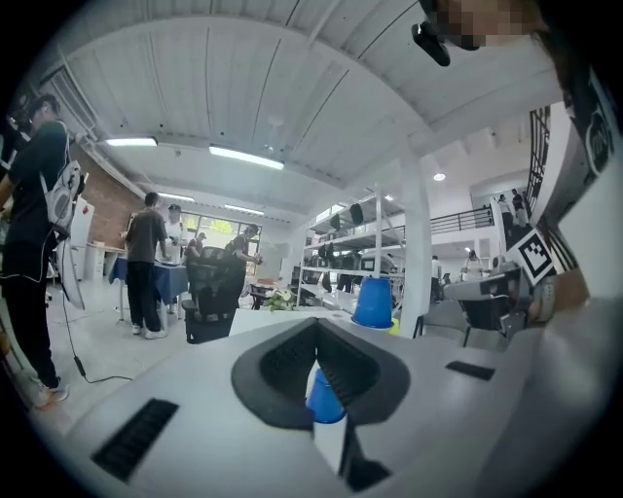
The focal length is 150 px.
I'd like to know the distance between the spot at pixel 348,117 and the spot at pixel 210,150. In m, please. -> 2.01 m
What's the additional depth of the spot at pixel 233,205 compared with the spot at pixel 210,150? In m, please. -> 2.31 m
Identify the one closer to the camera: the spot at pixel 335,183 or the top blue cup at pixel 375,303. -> the top blue cup at pixel 375,303
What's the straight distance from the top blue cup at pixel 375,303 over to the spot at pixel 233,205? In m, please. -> 4.75 m
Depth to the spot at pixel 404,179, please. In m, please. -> 1.64 m
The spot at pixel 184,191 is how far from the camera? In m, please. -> 3.46 m
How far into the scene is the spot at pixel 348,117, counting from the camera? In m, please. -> 1.52 m
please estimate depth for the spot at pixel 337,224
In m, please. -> 2.03 m
